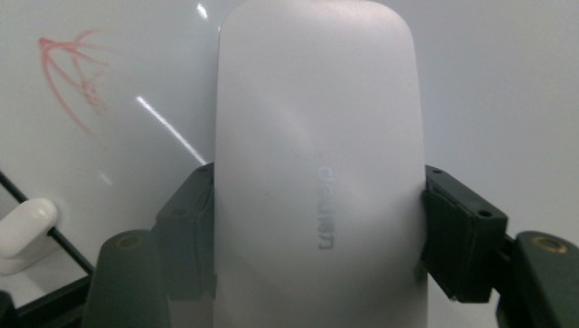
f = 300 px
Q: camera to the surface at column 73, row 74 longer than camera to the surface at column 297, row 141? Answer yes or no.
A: yes
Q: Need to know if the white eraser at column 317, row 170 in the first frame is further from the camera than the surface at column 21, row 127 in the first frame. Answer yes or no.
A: no
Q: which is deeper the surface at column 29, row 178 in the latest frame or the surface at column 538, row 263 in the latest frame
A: the surface at column 29, row 178 in the latest frame
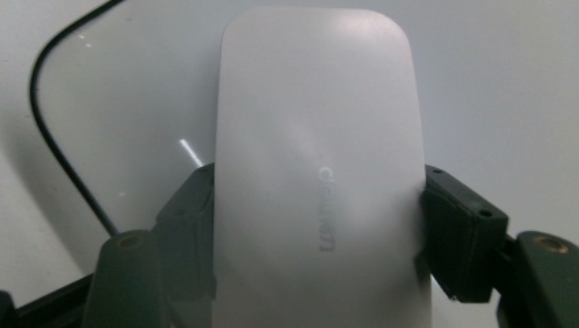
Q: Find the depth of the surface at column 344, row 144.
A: 82 mm
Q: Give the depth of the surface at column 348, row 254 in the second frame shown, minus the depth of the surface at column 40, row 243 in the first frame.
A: -29 mm
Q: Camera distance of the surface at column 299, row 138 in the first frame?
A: 79 mm
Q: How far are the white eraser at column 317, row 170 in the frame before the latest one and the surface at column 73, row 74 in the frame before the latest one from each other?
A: 99 mm
